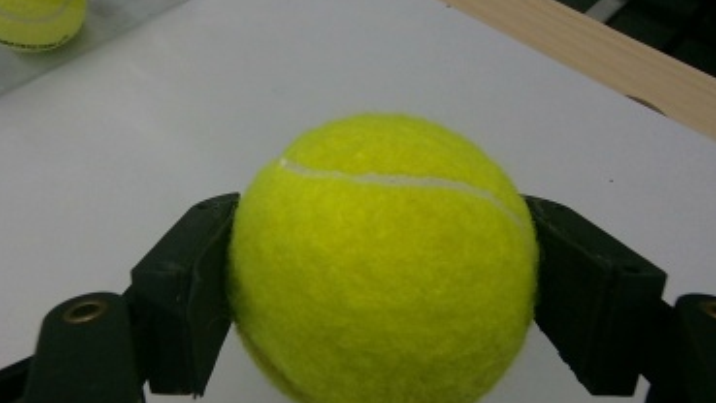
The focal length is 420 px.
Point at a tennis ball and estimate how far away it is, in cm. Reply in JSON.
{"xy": [385, 248], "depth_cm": 7.0}
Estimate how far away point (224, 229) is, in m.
0.084
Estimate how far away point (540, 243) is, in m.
0.086
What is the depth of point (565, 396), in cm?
17.4
